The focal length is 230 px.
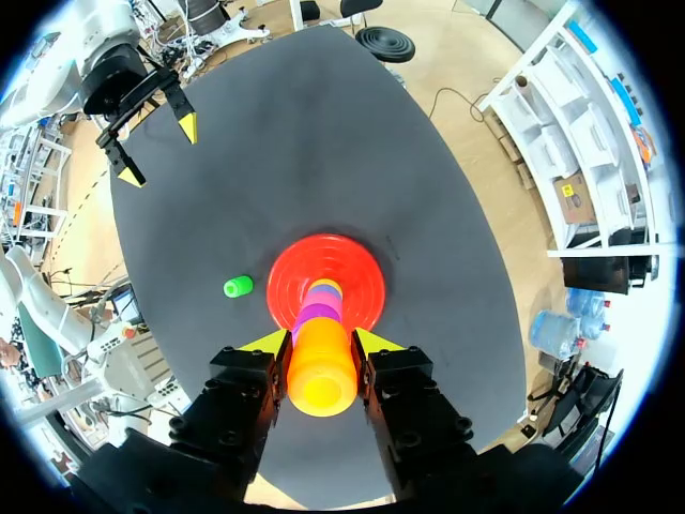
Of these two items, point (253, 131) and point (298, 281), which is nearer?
point (298, 281)

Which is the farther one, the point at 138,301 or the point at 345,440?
the point at 138,301

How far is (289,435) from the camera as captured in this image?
12.55 inches

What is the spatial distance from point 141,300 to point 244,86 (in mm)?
488

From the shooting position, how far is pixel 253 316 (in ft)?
1.09

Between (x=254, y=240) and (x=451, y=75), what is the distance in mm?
1694

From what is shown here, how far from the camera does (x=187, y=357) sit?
0.34 metres

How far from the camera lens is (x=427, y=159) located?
32.8cm

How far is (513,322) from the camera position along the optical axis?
309 millimetres

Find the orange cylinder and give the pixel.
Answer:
[322,365]

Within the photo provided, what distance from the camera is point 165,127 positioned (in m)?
0.35

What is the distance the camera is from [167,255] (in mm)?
342

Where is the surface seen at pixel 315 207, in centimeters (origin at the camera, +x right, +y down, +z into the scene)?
(-2.2, -6.4, 33.4)

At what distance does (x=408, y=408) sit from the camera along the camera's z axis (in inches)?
2.28

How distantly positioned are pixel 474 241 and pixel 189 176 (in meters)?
0.51

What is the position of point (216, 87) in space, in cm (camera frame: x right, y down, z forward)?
(-24.2, -34.9, 34.6)

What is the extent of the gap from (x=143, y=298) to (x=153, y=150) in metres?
0.32

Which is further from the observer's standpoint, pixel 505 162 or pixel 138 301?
pixel 505 162
